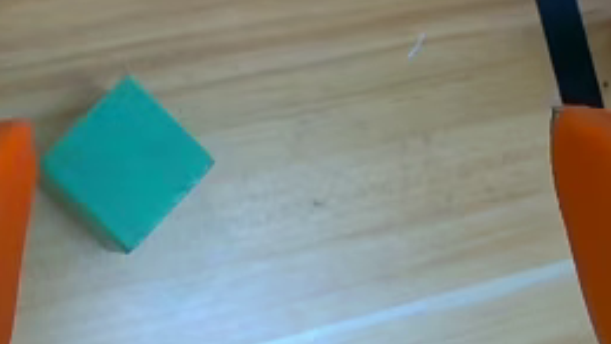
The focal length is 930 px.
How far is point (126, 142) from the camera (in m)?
0.289
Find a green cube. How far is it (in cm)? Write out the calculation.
Pixel: (123, 161)
Opposite edges: (76, 213), (173, 116)
Apparent size = sqrt((173 - 76)^2 + (213 - 116)^2) = 137 px
Actual size: about 4.2 cm
Distance = focal length * actual size / apparent size = 930 * 4.2 / 137 = 28.5 cm
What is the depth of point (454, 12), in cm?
37.3
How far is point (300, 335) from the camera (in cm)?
33.7
